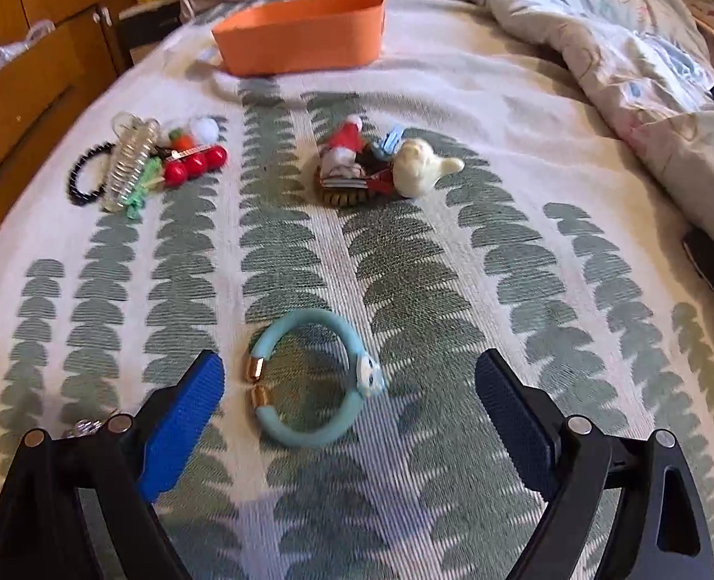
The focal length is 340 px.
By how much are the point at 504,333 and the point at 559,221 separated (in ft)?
0.314

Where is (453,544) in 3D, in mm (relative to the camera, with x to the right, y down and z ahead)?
(40, 105, 109)

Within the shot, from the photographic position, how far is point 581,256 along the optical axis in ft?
0.573

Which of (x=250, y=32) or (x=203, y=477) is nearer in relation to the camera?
(x=203, y=477)

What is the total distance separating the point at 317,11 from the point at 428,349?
453 mm

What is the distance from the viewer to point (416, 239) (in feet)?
0.597

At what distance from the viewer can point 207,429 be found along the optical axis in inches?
5.71

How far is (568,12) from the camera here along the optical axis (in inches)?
19.54

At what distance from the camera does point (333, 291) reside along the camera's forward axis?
17.8 centimetres

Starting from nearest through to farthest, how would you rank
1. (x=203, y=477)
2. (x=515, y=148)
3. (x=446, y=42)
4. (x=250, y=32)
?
(x=203, y=477), (x=515, y=148), (x=250, y=32), (x=446, y=42)

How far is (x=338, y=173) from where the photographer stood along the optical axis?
0.198 metres

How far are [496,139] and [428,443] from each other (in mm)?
239

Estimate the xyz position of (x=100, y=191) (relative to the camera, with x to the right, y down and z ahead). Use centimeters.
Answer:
(-21.4, -7.7, 22.0)

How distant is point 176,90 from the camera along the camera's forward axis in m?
0.314

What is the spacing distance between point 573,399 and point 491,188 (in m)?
0.134

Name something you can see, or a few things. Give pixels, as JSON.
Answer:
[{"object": "teal bangle", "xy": [315, 385]}]

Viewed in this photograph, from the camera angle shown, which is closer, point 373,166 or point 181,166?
point 373,166

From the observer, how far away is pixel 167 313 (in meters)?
0.175
